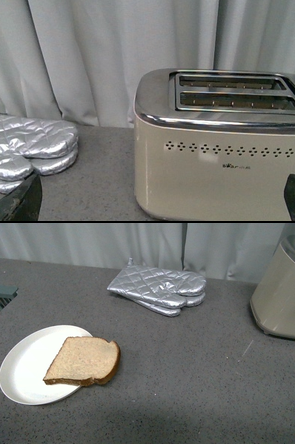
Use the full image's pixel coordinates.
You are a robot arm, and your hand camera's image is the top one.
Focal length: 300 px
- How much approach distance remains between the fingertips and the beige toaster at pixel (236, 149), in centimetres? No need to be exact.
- 19 centimetres
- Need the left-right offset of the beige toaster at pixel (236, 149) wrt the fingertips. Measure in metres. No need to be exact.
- 0.11 metres right
